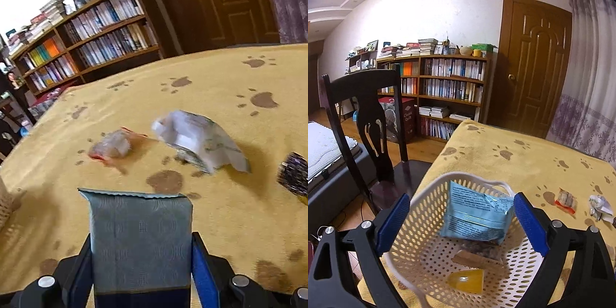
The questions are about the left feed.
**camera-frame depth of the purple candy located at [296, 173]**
The purple candy located at [296, 173] sits about 15.3 cm away.

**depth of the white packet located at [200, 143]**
The white packet located at [200, 143] sits about 18.0 cm away.

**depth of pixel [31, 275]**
Pixel [31, 275] sits about 19.6 cm away.

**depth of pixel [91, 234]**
Pixel [91, 234] sits about 9.7 cm away.

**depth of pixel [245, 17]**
Pixel [245, 17] sits about 128.0 cm away.

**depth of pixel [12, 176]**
Pixel [12, 176] sits about 37.1 cm away.

